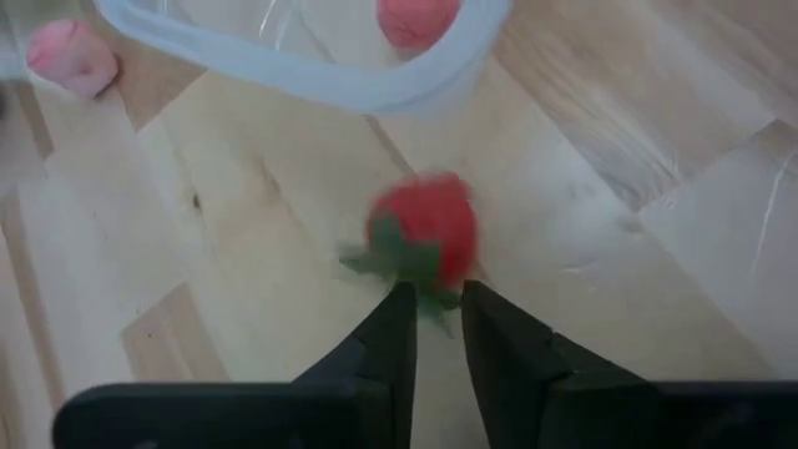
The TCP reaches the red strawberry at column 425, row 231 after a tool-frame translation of 0.003 m to the left, 0.013 m up and 0.014 m forward.
